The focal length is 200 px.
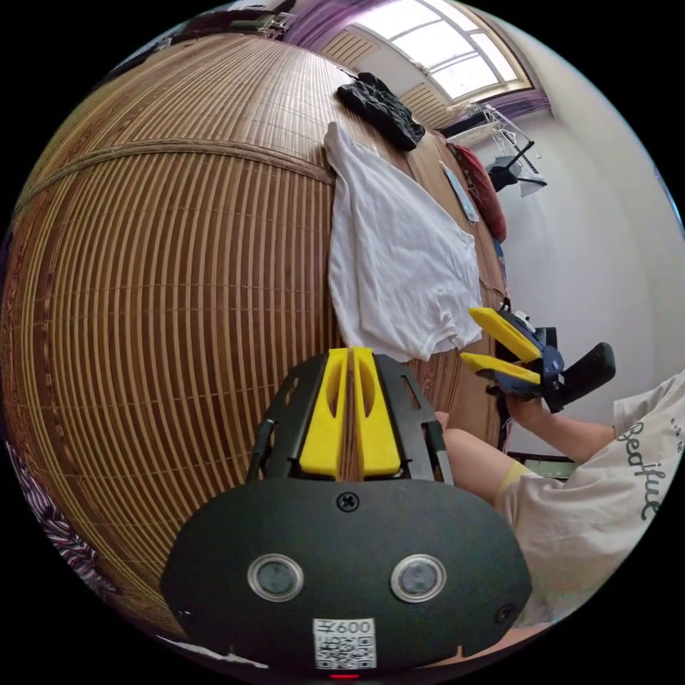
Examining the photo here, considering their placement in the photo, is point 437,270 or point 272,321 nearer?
point 272,321

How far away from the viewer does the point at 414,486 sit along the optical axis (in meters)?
0.05

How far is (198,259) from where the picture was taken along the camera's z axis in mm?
150

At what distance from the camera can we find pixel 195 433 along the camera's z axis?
0.496 feet

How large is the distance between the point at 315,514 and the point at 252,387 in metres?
0.17

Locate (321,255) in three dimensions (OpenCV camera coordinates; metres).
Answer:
(-0.032, -0.116, 0.235)

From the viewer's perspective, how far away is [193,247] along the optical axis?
0.14m

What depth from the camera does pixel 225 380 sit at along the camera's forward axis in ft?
0.57

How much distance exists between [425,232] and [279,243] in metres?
0.32

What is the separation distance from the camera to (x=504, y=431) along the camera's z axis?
94.5 centimetres

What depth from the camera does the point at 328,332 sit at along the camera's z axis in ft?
0.82

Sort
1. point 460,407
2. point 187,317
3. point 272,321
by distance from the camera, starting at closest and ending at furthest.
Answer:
point 187,317, point 272,321, point 460,407

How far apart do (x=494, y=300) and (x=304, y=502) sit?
106.8 centimetres

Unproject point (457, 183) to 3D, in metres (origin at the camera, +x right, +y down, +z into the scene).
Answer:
(0.547, -0.817, 0.701)

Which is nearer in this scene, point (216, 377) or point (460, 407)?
point (216, 377)

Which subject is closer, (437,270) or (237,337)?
(237,337)

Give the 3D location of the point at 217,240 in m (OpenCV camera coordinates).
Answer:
(-0.129, -0.108, 0.158)

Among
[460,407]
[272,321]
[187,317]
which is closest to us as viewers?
[187,317]

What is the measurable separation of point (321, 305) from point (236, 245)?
0.12 m

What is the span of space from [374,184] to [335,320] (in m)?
0.25

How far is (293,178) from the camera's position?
20.1cm

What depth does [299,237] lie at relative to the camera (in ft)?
0.70

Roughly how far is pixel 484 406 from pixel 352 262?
2.739ft
